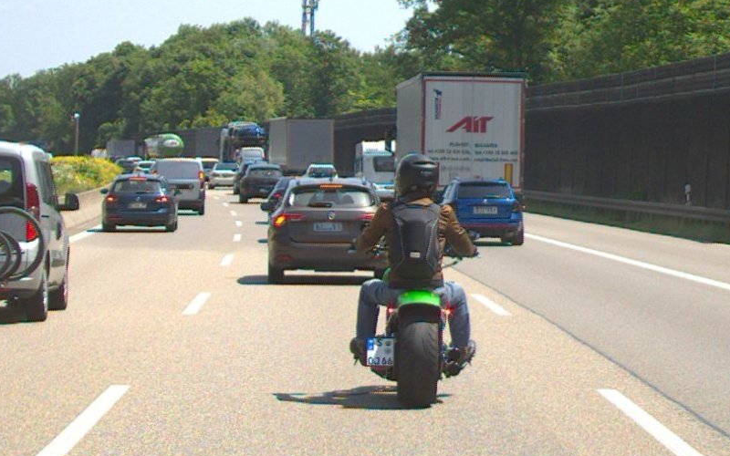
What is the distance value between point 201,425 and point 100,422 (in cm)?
62

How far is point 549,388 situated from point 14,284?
27.1 feet

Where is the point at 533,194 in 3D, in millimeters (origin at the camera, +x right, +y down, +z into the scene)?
(4163, -810, 77329)

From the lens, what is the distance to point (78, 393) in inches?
857

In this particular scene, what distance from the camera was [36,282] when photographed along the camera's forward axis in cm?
3018

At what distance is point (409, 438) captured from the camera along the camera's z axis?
18.5 meters

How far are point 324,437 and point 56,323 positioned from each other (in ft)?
41.5

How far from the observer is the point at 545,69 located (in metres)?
77.1

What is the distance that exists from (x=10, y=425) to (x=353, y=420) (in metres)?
2.12

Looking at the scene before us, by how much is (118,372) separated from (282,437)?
5.84 metres

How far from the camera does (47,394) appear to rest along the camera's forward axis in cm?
2184

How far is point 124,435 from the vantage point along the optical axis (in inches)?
727

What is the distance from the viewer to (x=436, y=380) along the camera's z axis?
19465 mm

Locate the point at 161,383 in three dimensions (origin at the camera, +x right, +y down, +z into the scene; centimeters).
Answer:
(-149, 113, 2298)

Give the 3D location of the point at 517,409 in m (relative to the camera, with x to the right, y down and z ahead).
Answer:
(1.01, 1.18, 20.53)

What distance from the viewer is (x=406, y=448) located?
1776cm

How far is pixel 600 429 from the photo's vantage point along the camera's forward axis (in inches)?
759
